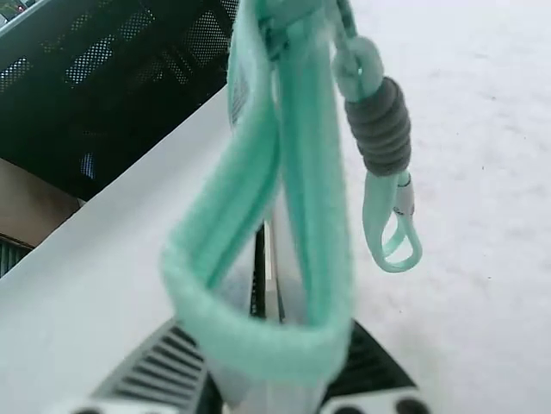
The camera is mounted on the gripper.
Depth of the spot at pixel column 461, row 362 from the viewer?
About 19.0 centimetres.
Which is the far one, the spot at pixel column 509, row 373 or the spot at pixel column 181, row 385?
The spot at pixel column 509, row 373.
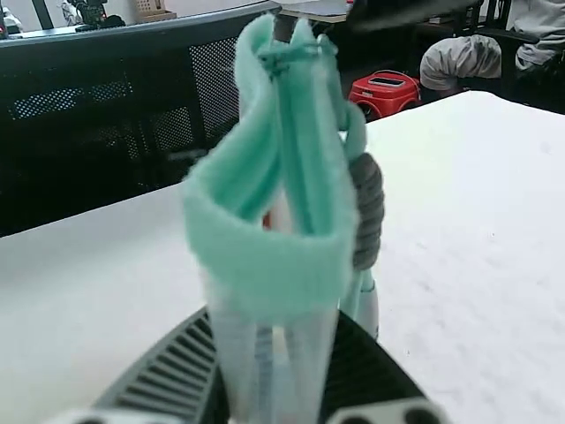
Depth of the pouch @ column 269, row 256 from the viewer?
About 11.2 centimetres.
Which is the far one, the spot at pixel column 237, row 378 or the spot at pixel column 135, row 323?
The spot at pixel column 135, row 323.
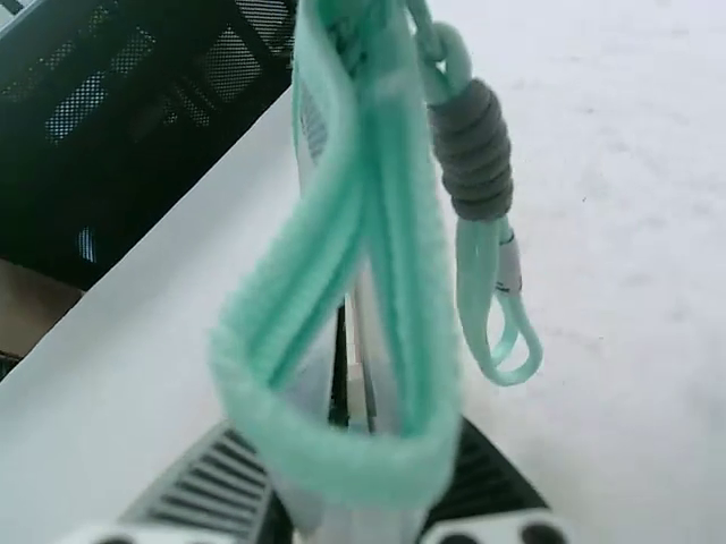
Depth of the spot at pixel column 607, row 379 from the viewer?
About 19.9 centimetres.
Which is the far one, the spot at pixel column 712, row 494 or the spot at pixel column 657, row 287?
The spot at pixel column 657, row 287.
